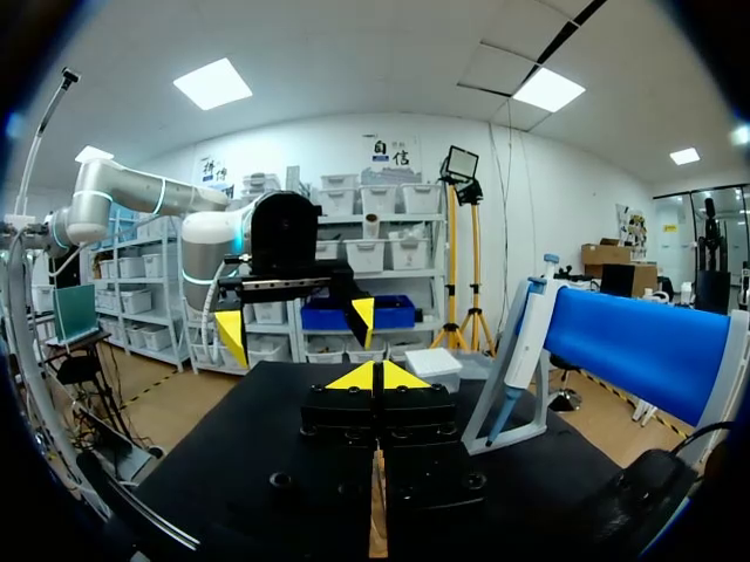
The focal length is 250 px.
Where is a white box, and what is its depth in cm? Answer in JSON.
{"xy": [366, 254], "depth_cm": 172.4}
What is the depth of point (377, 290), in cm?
236.2
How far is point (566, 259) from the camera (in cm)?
243.1
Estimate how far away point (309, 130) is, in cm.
222.3
